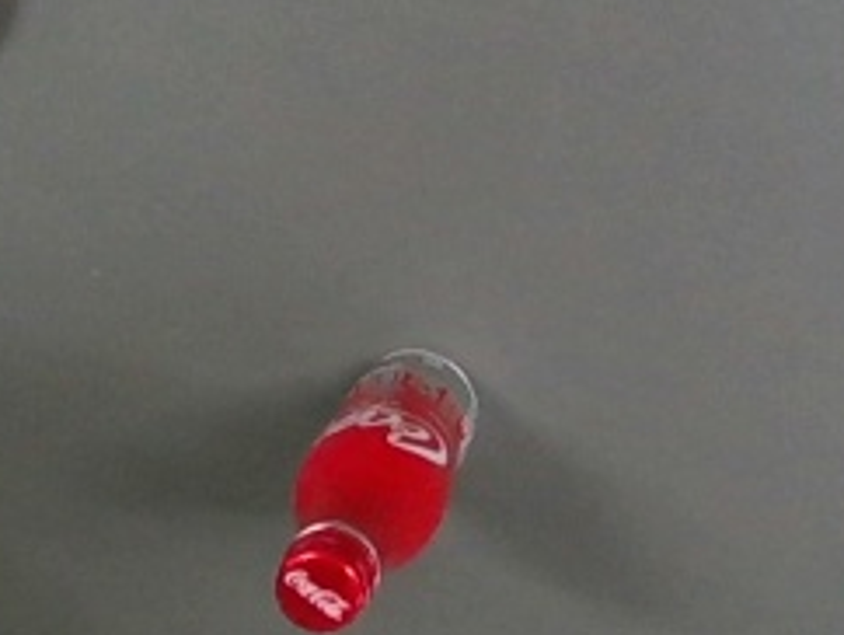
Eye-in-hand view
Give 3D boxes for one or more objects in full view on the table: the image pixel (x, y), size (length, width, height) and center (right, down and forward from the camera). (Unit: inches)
red soda bottle: [371, 493], [1.8, 1.7, 7.5], [-0.4, 1.9, 19.3] in

